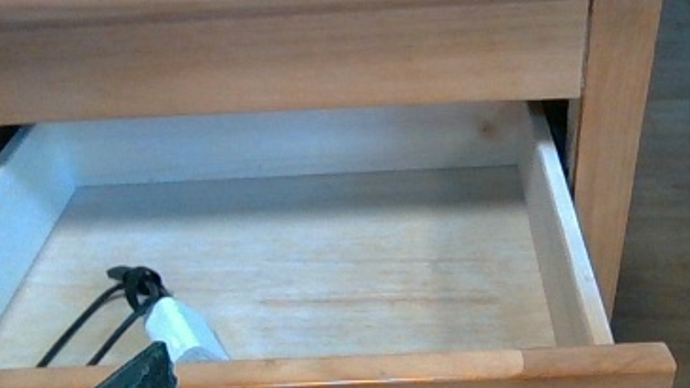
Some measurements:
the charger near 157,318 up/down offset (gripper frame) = 19.0 centimeters down
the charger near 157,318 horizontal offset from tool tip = 14.2 centimeters to the left
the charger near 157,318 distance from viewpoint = 40.2 centimeters
